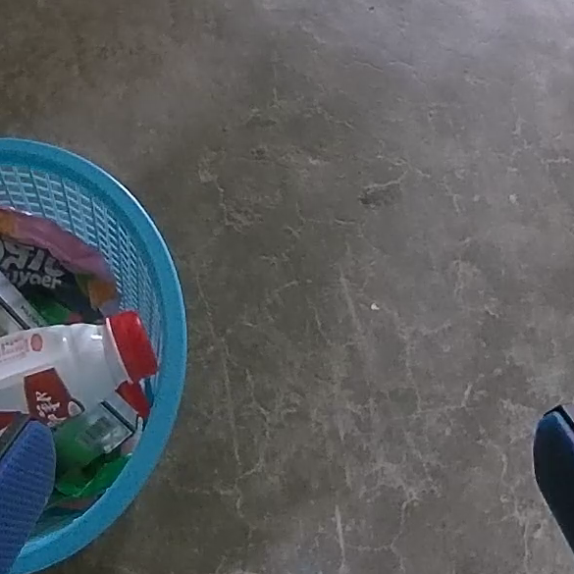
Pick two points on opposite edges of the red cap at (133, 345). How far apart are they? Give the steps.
True span: about 3.7 cm
Edge pixels: (120, 313), (146, 378)
Apparent span = sqrt((146 - 120)^2 + (378 - 313)^2) = 70 px
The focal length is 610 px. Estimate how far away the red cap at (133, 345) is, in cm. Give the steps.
Distance from the camera = focal length * true span / apparent span = 610 * 3.7 / 70 = 32.2 cm
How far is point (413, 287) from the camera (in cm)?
52.2
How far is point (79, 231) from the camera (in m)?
0.377
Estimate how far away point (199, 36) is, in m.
0.620
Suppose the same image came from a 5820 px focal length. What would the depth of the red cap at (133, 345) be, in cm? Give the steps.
Distance from the camera = focal length * true span / apparent span = 5820 * 3.7 / 70 = 307.6 cm
